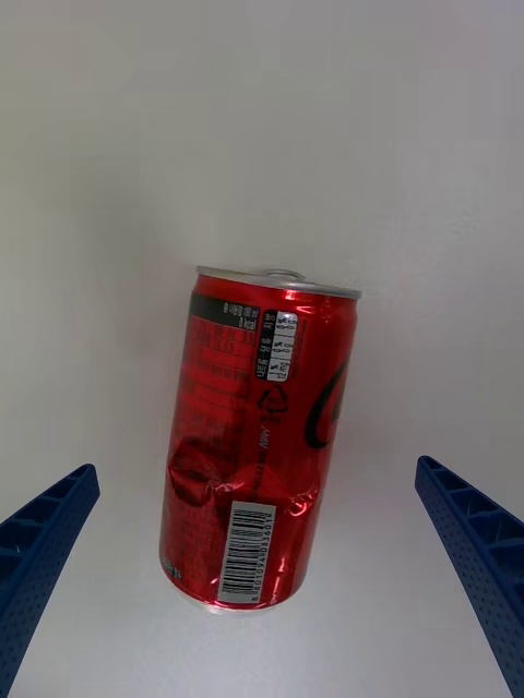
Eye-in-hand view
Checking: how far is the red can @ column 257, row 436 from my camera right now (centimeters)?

12 cm

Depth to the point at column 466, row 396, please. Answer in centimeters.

16 cm

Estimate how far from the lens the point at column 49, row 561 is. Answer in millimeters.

105 mm

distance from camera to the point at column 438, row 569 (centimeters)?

17 cm

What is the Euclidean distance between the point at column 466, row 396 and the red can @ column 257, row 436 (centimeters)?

9 cm

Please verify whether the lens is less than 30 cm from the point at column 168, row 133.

yes

